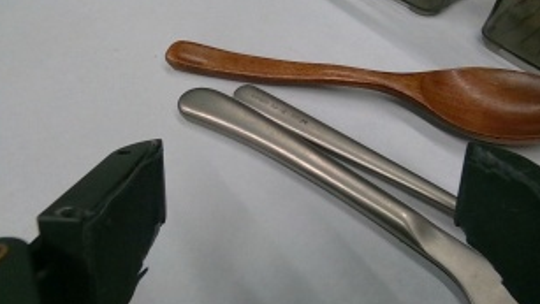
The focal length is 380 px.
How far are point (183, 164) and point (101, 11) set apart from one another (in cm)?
12.2

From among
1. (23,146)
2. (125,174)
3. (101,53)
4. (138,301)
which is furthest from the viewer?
(101,53)

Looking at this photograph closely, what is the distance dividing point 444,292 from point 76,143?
14.9 cm

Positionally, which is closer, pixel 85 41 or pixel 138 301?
pixel 138 301

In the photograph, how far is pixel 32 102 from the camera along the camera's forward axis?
17.3 cm

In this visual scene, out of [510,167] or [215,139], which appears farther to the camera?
[215,139]

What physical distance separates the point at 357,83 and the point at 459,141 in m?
0.049

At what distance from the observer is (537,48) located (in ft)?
0.566

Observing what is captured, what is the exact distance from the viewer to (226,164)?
0.500 feet

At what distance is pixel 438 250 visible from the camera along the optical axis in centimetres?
12.8

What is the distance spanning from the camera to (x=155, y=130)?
163 mm

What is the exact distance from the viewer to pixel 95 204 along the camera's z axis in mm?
63

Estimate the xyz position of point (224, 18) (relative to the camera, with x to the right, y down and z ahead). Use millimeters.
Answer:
(-25, -74, 208)

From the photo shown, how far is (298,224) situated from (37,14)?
0.192 metres

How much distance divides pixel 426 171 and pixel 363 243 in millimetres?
41

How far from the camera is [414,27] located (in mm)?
202

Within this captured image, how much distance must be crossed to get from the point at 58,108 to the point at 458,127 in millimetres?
173

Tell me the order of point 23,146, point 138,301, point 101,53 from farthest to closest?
point 101,53 > point 23,146 > point 138,301

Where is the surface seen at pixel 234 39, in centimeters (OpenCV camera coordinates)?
(-1.8, -5.9, 19.7)

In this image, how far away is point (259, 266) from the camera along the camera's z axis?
0.129 m

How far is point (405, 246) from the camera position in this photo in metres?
0.132

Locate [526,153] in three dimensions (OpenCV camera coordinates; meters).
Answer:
(0.105, 0.001, 0.155)

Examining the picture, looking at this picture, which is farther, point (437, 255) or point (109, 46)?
point (109, 46)
